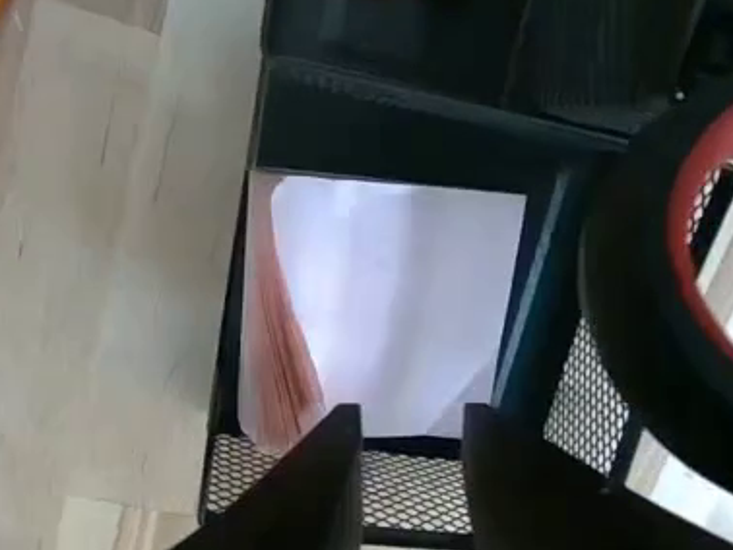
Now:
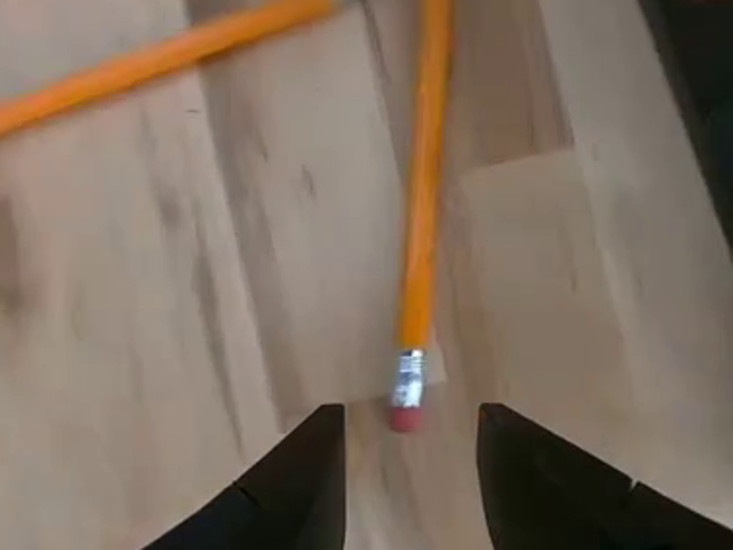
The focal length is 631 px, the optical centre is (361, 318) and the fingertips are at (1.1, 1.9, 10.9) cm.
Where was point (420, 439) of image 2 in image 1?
out of view
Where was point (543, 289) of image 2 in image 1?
[72, 146]
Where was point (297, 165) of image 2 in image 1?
out of view
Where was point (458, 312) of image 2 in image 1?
out of view
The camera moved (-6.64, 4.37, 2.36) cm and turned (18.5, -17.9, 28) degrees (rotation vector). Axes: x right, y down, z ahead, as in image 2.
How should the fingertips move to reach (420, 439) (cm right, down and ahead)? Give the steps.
In image 1: out of view, so can't triangulate
Estimated depth: about 15.6 cm
Right of the camera = (x - centre x) * depth / focal length = (420 - 361) * 15.6 / 631 = 1.5 cm
Down from the camera = (y - centre y) * depth / focal length = (439 - 318) * 15.6 / 631 = 3.0 cm
Offset = (right, down, depth) - fingertips = (1.5, 3.0, 15.6) - (1.1, 1.9, 10.9) = (0.4, 1.1, 4.7) cm
Would the fingertips close on that exact spot? no
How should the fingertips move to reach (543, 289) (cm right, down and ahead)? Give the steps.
In image 1: (72, 146)
Lens distortion: small
Corrected for the turn = (72, 146) rotated by (-18.5, 17.9, -28) degrees = (288, 449)
Shift in x = 288 - 543 = -255 px
Pixels from centre = 288 - 361 = -73 px
Depth = (focal length * move right - pixels from centre * move ahead) / shift = (631 * (-6.64) - (-73) * 2.36) / (-255) = (-4189.84 - (-172.28)) / (-255) = -4017.56 / (-255) = 15.8 cm
Right of the camera = (x - centre x) * depth / focal length = (543 - 361) * 15.8 / 631 = 4.6 cm
Down from the camera = (y - centre y) * depth / focal length = (289 - 318) * 15.8 / 631 = -0.7 cm
Offset = (right, down, depth) - fingertips = (4.6, -0.7, 15.8) - (1.1, 1.9, 10.9) = (3.5, -2.6, 4.9) cm
Would the fingertips close on that exact spot? no
